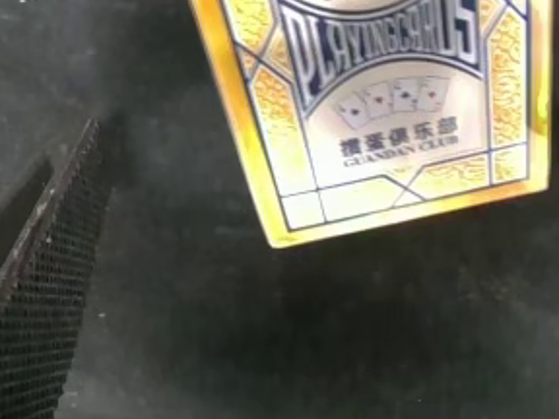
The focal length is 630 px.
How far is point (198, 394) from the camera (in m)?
0.17
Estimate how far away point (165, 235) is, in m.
0.15
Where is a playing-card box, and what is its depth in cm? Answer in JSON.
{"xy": [360, 0], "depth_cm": 10.2}
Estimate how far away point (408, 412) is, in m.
0.19
